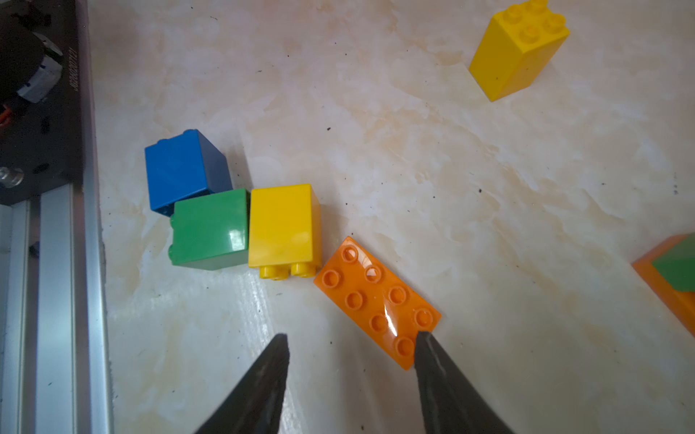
Q1. For the green brick seen at 208,229, what's the left/right correction for the gripper?
A1. About 7.3 cm left, I think.

Q2. Tool tip moves 3 cm along its heading. Still short of the blue brick seen at 184,169 afterwards? (Y/N)
A2. Y

Q3. With depth held fixed, what translation aligns the gripper with the blue brick seen at 184,169?
A3. Move 9.4 cm left and 4.6 cm up to align with the blue brick seen at 184,169.

Q4. tcp to the flat orange brick seen at 376,302 along the approach axis, how far
A4. Looks like 3.3 cm.

